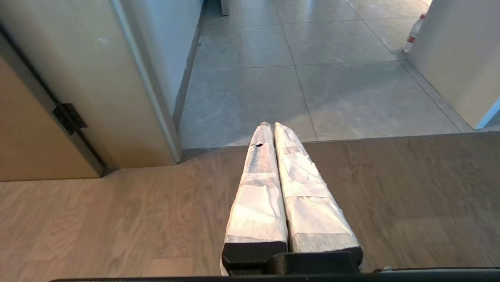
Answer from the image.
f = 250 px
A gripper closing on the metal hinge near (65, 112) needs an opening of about 2 in.
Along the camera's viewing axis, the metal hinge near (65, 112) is 30 in out.
